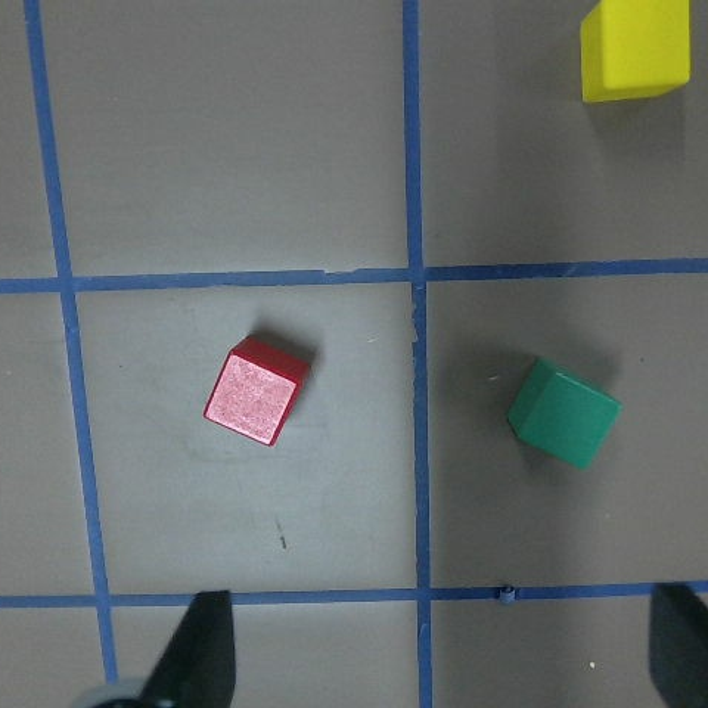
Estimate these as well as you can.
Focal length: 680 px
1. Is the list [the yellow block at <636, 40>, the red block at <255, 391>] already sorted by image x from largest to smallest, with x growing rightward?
yes
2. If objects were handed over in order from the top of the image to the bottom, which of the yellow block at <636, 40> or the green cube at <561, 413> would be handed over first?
the yellow block
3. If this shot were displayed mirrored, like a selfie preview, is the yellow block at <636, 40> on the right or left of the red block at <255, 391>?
left
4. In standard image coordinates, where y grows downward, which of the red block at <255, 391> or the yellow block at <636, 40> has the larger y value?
the red block
